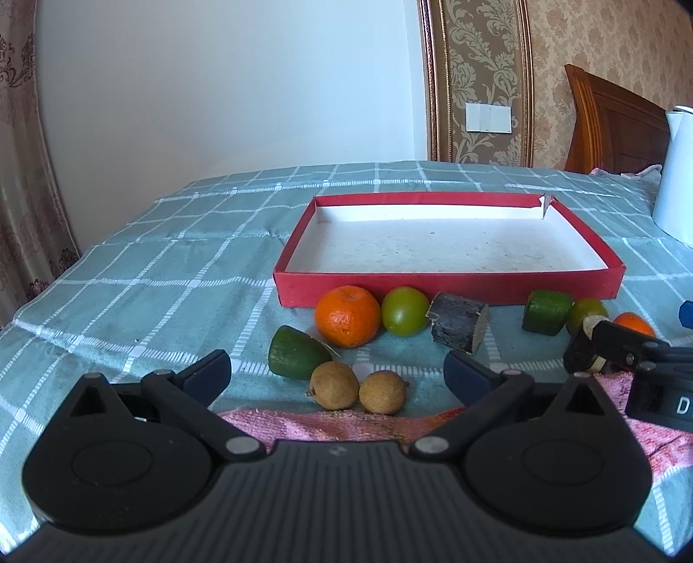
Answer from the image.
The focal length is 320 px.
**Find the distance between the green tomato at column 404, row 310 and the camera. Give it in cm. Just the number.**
20.6

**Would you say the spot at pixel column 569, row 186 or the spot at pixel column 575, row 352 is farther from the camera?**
spot at pixel column 569, row 186

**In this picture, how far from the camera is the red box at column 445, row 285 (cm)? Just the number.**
22.5

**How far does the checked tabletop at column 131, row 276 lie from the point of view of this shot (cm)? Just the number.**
33.2

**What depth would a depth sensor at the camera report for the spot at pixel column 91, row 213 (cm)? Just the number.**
84.5

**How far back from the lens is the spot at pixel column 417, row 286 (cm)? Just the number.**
22.8

